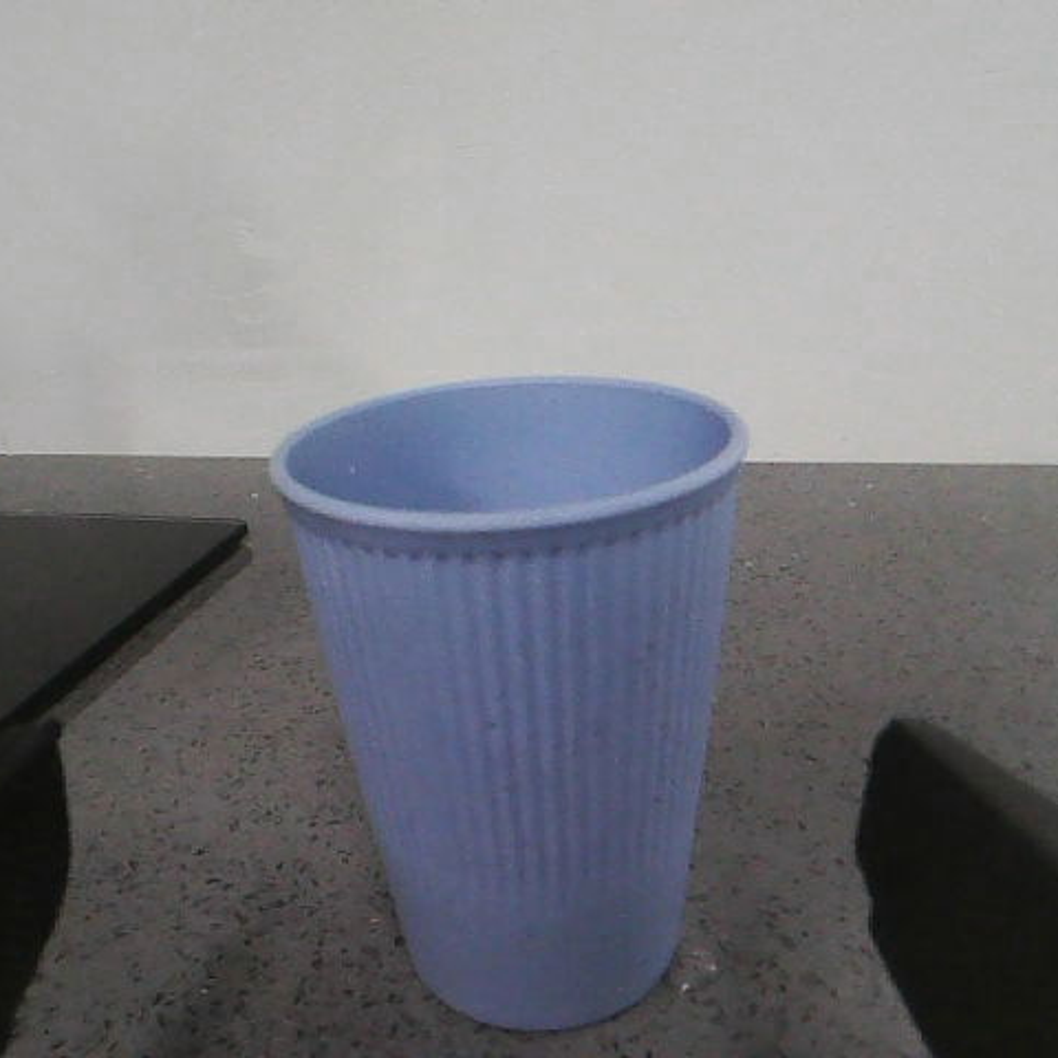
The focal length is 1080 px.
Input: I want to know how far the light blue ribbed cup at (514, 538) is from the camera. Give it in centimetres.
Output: 15.4 centimetres
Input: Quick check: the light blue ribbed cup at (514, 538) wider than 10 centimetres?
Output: no
